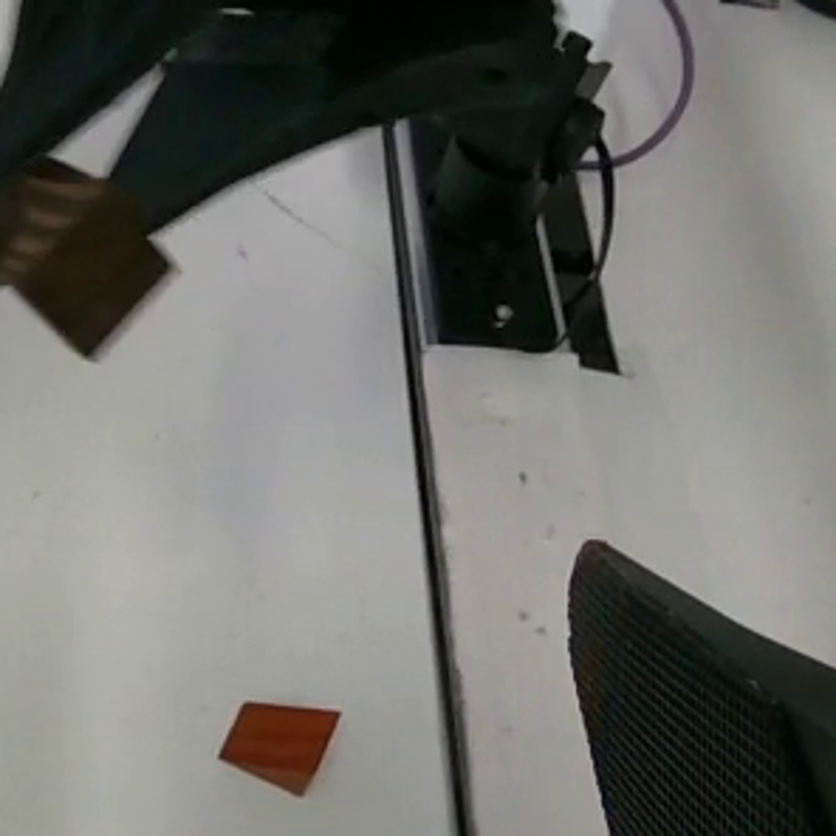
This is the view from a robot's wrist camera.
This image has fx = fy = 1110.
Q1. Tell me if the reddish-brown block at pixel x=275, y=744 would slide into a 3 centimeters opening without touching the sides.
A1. no

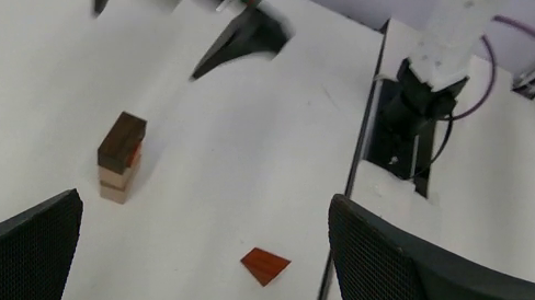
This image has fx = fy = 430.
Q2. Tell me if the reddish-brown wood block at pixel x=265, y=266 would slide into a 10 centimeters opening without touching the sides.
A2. yes

